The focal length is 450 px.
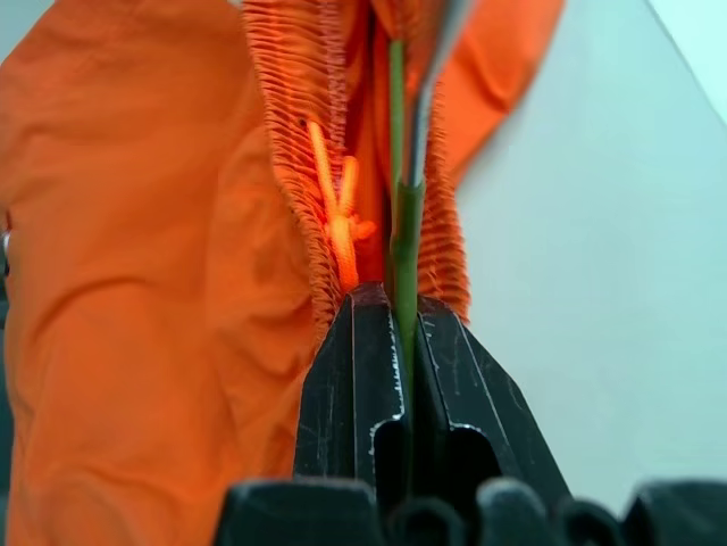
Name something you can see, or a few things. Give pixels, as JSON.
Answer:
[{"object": "hanger", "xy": [398, 228]}]

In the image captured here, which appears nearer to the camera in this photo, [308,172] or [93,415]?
[308,172]

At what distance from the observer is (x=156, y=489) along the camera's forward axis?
16.1cm

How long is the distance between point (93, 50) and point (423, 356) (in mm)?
235

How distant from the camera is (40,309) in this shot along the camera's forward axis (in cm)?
18.7

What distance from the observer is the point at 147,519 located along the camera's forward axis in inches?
6.16

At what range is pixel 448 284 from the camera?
104 mm

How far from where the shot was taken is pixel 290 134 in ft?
0.412

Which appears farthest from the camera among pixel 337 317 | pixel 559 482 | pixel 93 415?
pixel 93 415

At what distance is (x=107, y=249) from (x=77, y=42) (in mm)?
110

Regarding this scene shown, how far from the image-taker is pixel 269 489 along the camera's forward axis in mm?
48

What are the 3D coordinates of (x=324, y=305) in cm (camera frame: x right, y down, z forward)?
(-0.8, 0.8, 10.6)

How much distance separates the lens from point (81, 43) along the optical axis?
21.6cm

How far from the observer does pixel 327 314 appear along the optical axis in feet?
0.348

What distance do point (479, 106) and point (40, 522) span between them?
240mm

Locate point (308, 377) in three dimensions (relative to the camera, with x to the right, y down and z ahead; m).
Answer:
(-0.007, 0.016, 0.067)

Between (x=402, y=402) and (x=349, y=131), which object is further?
(x=349, y=131)

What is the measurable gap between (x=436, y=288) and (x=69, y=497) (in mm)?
160
